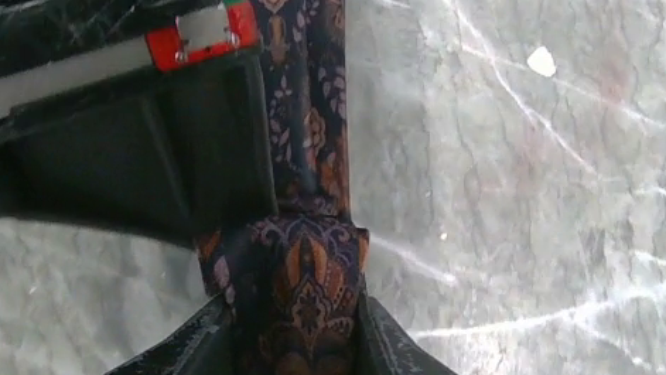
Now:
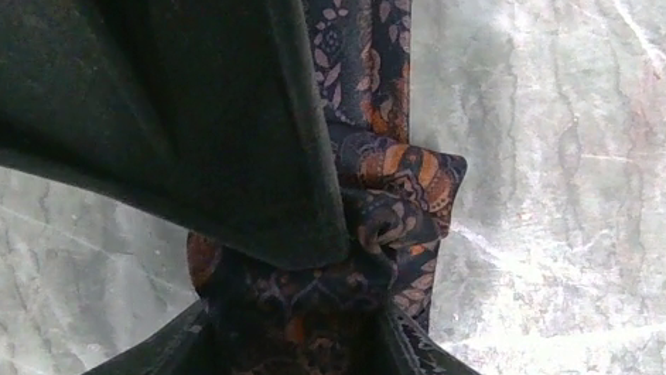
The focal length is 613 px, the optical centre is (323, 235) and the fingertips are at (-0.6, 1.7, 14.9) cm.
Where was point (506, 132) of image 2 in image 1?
[424, 173]
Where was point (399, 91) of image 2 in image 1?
[340, 146]
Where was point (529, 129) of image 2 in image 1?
[441, 171]
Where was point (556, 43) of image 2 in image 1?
[456, 107]
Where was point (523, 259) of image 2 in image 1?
[444, 269]
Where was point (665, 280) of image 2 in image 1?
[553, 281]
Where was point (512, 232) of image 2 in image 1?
[434, 248]
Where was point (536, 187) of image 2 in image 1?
[449, 214]
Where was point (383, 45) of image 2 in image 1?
[326, 114]
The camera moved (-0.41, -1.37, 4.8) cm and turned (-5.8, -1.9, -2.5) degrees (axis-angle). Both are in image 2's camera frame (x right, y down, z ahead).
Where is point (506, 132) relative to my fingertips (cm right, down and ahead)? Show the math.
Same point in image 1: (424, 173)
Lens distortion: small
Corrected for the turn = (424, 173) rotated by (5.8, 1.9, 2.5) degrees = (451, 114)
Disparity in x = 451 - 506 = -55 px
Pixels from centre = 451 - 323 = 128 px
Depth = (focal length * move right - pixels from centre * move ahead) / disparity = (613 * (-0.41) - 128 * 4.8) / (-55) = (-251.33 - 614.4) / (-55) = -865.73 / (-55) = 15.7 cm
Right of the camera = (x - centre x) * depth / focal length = (506 - 323) * 15.7 / 613 = 4.7 cm
Down from the camera = (y - centre y) * depth / focal length = (132 - 235) * 15.7 / 613 = -2.6 cm
Offset = (right, down, depth) - fingertips = (4.7, -2.6, 15.7) - (-0.6, 1.7, 14.9) = (5.3, -4.3, 0.8) cm
If I closed now, would that point be between the fingertips? no
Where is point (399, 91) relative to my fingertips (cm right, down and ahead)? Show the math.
Same point in image 1: (340, 146)
Lens distortion: small
Corrected for the turn = (340, 146) rotated by (5.8, 1.9, 2.5) degrees = (366, 83)
Disparity in x = 366 - 399 = -33 px
Pixels from centre = 366 - 323 = 43 px
Depth = (focal length * move right - pixels from centre * move ahead) / disparity = (613 * (-0.41) - 43 * 4.8) / (-33) = (-251.33 - 206.4) / (-33) = -457.73 / (-33) = 13.9 cm
Right of the camera = (x - centre x) * depth / focal length = (399 - 323) * 13.9 / 613 = 1.7 cm
Down from the camera = (y - centre y) * depth / focal length = (91 - 235) * 13.9 / 613 = -3.3 cm
Offset = (right, down, depth) - fingertips = (1.7, -3.3, 13.9) - (-0.6, 1.7, 14.9) = (2.3, -5.0, -1.0) cm
If I closed now, would that point be between the fingertips? no
